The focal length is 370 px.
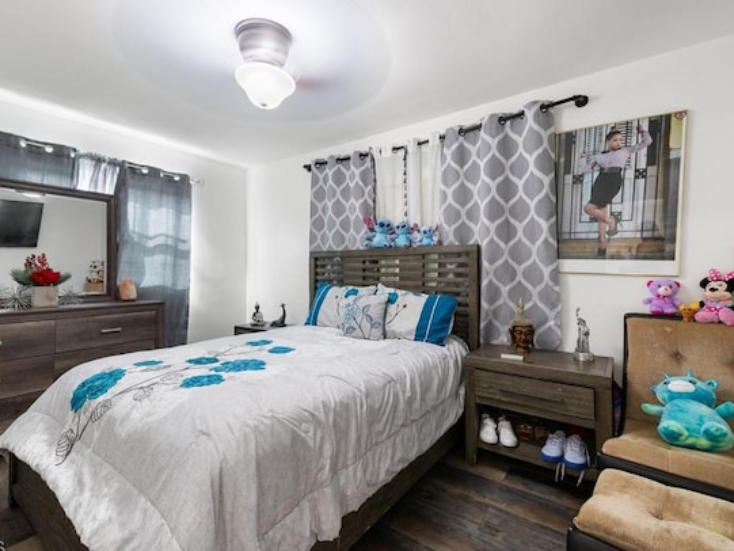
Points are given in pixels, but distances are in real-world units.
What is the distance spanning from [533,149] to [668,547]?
84.2 inches

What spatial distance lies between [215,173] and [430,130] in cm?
238

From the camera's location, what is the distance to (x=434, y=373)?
6.91 feet

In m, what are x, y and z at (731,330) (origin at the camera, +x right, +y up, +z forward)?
(1.69, -0.26, 1.82)

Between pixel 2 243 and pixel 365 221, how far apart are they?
2.71 m

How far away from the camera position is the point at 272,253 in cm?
412

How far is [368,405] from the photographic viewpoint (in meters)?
1.60

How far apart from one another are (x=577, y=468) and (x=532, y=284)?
1089mm

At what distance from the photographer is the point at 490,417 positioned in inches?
94.2

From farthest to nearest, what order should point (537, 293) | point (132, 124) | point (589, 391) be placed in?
point (132, 124) → point (537, 293) → point (589, 391)

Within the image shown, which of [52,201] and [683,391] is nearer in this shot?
[683,391]

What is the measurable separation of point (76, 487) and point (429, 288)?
7.57 feet

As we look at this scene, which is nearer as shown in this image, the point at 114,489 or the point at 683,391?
the point at 114,489

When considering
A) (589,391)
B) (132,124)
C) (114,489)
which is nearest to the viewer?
(114,489)

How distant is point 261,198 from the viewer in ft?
13.9

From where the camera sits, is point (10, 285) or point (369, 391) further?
point (10, 285)

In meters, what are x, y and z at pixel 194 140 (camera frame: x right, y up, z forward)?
(-1.66, 1.29, 3.44)

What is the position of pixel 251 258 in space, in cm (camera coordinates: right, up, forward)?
(-138, 20, 432)

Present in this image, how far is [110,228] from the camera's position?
3.04m

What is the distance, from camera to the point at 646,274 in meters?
2.24

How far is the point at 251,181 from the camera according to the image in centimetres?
432

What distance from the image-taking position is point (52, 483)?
123 cm

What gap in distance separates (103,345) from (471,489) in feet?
8.87
